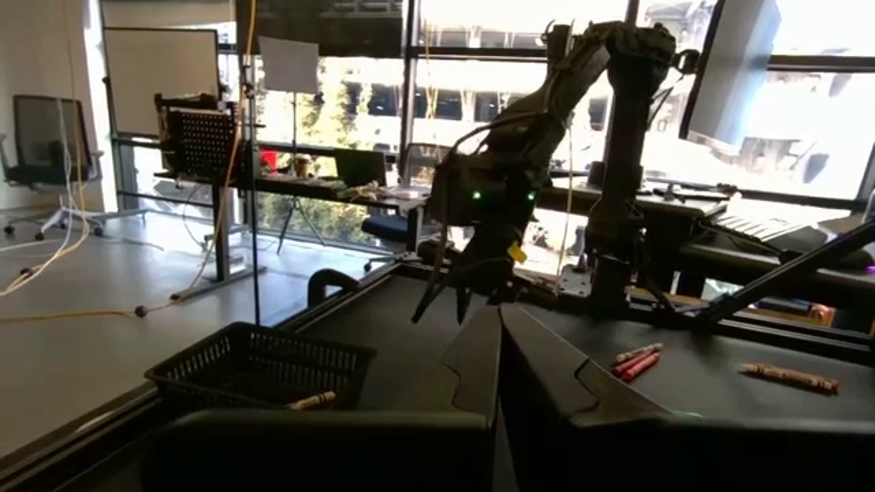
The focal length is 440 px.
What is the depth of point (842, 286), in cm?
77.4
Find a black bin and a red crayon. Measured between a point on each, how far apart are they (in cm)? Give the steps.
Black bin: at (256, 368), depth ≈ 43.6 cm
Red crayon: at (643, 366), depth ≈ 52.8 cm
Gap across the image ≈ 42.5 cm
Depth gap = 52.8 - 43.6 = 9.2 cm
Straight-line distance = sqrt(gap across the image^2 + depth gap^2) = sqrt(42.5^2 + 9.2^2) = 43.5 cm
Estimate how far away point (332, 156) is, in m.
2.668
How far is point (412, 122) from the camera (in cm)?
334.0
